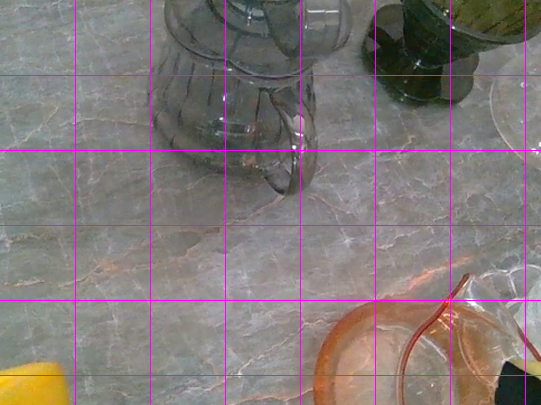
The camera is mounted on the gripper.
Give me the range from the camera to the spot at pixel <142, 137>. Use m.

Roughly 0.291 m.

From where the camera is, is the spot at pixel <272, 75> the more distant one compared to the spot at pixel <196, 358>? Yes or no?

No.

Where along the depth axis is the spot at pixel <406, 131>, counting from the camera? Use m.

Roughly 0.332 m.

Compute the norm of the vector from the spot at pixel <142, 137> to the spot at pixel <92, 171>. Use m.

Roughly 0.039 m.

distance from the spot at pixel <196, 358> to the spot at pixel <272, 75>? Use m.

Roughly 0.158 m.

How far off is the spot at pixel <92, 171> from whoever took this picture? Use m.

Roughly 0.276 m.

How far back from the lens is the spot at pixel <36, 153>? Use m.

Roughly 0.273 m.

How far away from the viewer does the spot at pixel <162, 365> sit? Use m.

Roughly 0.241 m.

